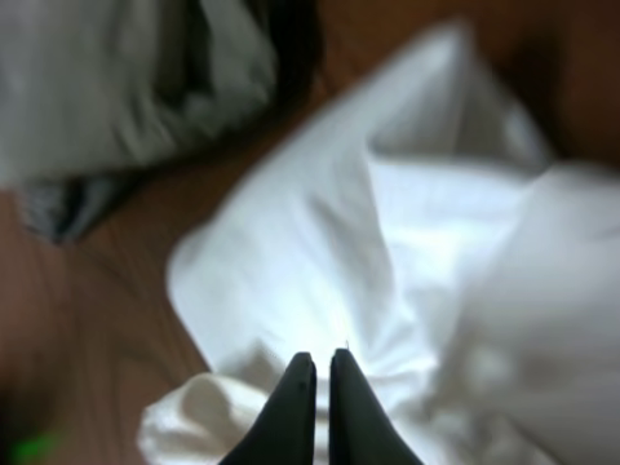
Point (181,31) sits 23 centimeters from the camera.
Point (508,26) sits 20 centimeters from the camera.
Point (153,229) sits 30 centimeters from the camera.
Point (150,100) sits 22 centimeters from the camera.
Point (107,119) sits 24 centimeters from the camera.
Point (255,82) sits 23 centimeters from the camera.
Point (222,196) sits 27 centimeters from the camera.
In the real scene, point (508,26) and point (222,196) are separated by 19 centimeters, point to point.
